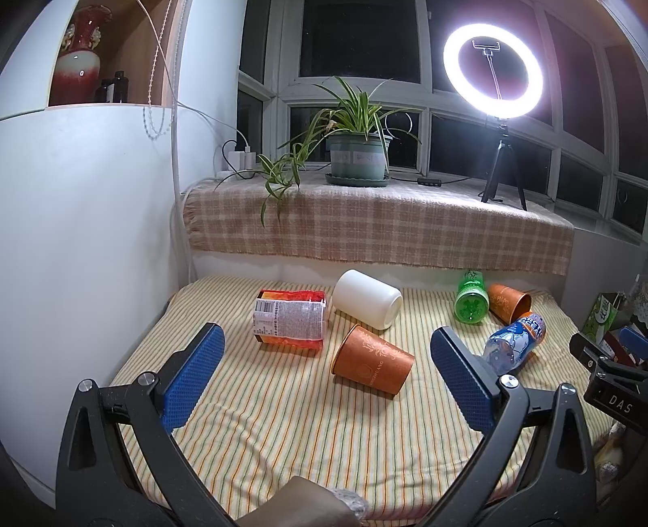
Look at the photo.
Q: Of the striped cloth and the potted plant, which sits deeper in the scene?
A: potted plant
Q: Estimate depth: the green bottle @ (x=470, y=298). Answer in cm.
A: 37.3
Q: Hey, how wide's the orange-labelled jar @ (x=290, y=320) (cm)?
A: 9.7
